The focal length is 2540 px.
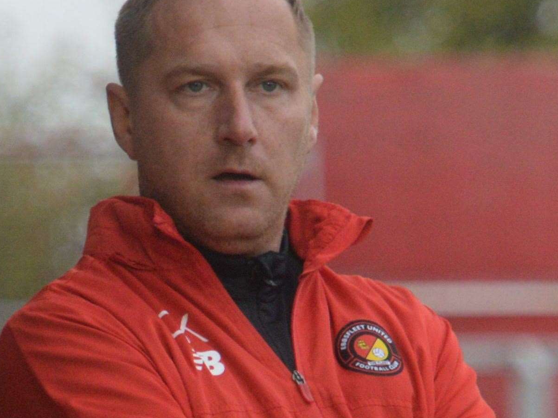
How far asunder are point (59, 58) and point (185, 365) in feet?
87.0

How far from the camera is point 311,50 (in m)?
5.26

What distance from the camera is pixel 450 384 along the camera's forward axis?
5.11 meters

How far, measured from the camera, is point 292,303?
16.4 feet

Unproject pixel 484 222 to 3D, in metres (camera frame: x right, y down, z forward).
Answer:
(1.40, 0.09, 17.38)

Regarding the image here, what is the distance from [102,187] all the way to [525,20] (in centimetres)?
2197

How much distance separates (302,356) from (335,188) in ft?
41.9

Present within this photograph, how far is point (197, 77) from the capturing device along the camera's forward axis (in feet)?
15.9

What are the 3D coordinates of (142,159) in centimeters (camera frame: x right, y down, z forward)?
(-27, -10, 509)

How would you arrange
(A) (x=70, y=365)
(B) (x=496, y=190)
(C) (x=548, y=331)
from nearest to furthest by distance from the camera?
1. (A) (x=70, y=365)
2. (C) (x=548, y=331)
3. (B) (x=496, y=190)

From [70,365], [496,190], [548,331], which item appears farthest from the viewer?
[496,190]

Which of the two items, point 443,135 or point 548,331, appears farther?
point 443,135

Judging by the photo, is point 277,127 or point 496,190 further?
point 496,190

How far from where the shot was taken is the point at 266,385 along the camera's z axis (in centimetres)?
456

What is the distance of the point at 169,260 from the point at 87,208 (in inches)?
498

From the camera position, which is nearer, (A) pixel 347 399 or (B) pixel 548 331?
(A) pixel 347 399

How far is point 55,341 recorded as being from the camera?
450cm

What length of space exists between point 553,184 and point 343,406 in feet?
42.8

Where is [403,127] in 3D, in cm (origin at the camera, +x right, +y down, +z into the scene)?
(86, -57, 1767)

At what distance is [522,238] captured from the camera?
1731 cm

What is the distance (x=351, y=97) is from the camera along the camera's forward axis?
17.7 m

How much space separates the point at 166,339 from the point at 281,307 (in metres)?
0.44

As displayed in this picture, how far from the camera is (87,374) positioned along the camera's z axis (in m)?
4.43
